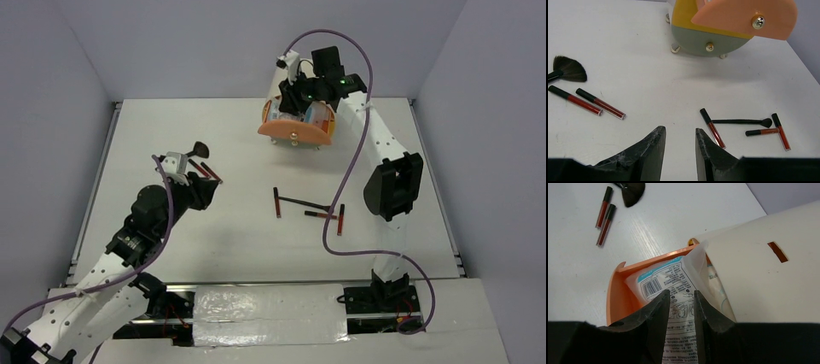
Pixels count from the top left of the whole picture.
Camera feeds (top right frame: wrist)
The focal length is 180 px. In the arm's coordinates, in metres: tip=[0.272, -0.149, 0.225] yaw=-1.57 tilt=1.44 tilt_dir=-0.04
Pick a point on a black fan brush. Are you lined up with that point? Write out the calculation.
Black fan brush: at (567, 69)
Where the gripper would land if lowered straight down: (644, 178)
Gap right in the image ≈ -0.182 m
Gap up in the image ≈ 0.194 m
Image right, in the arm's axes = (cos(yaw), sin(yaw)) = (cos(-1.57), sin(-1.57)) = (0.001, -1.000)
Image up, in the arm's axes = (-sin(yaw), cos(yaw)) = (1.000, 0.001)
Move = gap right × image right + gap up × image up = -0.182 × (0.001, -1.000) + 0.194 × (1.000, 0.001) = (0.194, 0.182) m
New position = tip + move = (0.272, -0.149) + (0.194, 0.182) = (0.466, 0.033) m
Length of the move = √(0.194² + 0.182²) = 0.266 m
Lined up (within 0.02 m)? 0.266 ≥ 0.02, so no
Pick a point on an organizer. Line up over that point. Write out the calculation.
Organizer: at (709, 41)
Where the gripper would land if lowered straight down: (644, 178)
Gap right in the image ≈ 0.108 m
Gap up in the image ≈ 0.321 m
Image right, in the arm's axes = (cos(yaw), sin(yaw)) = (cos(-1.57), sin(-1.57)) = (0.001, -1.000)
Image up, in the arm's axes = (-sin(yaw), cos(yaw)) = (1.000, 0.001)
Move = gap right × image right + gap up × image up = 0.108 × (0.001, -1.000) + 0.321 × (1.000, 0.001) = (0.321, -0.108) m
New position = tip + move = (0.272, -0.149) + (0.321, -0.108) = (0.593, -0.257) m
Length of the move = √(0.321² + (-0.108)²) = 0.339 m
Already lined up (within 0.02 m)? 0.339 ≥ 0.02, so no
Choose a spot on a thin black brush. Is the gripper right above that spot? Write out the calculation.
Thin black brush: at (741, 121)
Where the gripper would land if lowered straight down: (644, 178)
Gap right in the image ≈ 0.218 m
Gap up in the image ≈ 0.148 m
Image right, in the arm's axes = (cos(yaw), sin(yaw)) = (cos(-1.57), sin(-1.57)) = (0.001, -1.000)
Image up, in the arm's axes = (-sin(yaw), cos(yaw)) = (1.000, 0.001)
Move = gap right × image right + gap up × image up = 0.218 × (0.001, -1.000) + 0.148 × (1.000, 0.001) = (0.148, -0.218) m
New position = tip + move = (0.272, -0.149) + (0.148, -0.218) = (0.420, -0.367) m
Length of the move = √(0.148² + (-0.218)²) = 0.263 m
Lined up (within 0.02 m)? 0.263 ≥ 0.02, so no
